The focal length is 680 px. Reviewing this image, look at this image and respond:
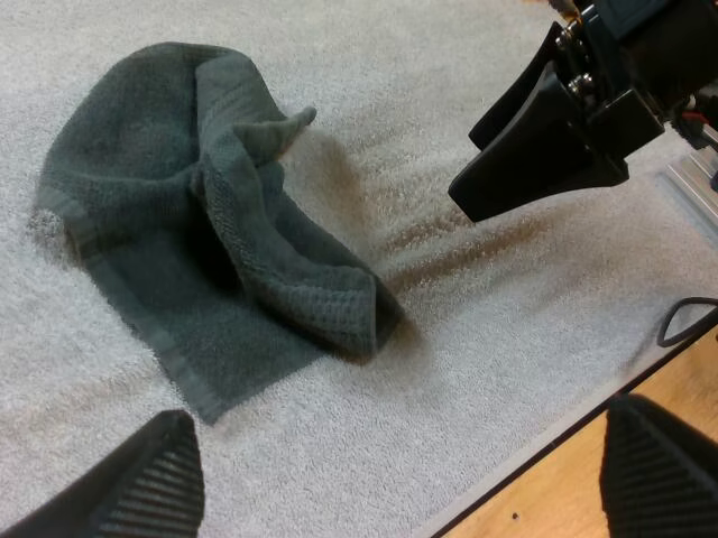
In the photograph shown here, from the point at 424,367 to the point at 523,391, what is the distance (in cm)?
6.7

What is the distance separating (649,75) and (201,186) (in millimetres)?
246

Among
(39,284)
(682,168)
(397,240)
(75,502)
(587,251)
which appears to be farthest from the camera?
(682,168)

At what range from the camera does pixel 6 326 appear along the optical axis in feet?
1.15

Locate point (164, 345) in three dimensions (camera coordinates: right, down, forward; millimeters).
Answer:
(-113, 35, 370)

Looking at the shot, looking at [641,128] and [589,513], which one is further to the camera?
[589,513]

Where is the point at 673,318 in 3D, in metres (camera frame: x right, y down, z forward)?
(0.224, 0.028, 0.515)

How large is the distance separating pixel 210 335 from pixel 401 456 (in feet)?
0.41

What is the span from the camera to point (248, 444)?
1.167 feet

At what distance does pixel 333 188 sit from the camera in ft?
1.56

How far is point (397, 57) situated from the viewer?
582mm

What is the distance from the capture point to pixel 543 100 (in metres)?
0.27

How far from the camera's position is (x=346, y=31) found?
57.9 cm

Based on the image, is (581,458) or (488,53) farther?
(488,53)

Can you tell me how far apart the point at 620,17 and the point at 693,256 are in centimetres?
35.2

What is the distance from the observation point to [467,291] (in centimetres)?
46.2

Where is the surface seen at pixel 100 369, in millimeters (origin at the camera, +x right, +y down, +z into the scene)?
(-140, 45, 353)

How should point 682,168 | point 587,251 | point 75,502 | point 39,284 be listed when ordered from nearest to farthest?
point 75,502
point 39,284
point 587,251
point 682,168

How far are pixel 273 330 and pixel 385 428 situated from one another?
8.6cm

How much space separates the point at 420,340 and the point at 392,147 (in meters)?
0.17

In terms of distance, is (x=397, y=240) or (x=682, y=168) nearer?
(x=397, y=240)

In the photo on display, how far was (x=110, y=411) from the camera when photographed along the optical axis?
0.34 metres

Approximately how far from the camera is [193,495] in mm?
97
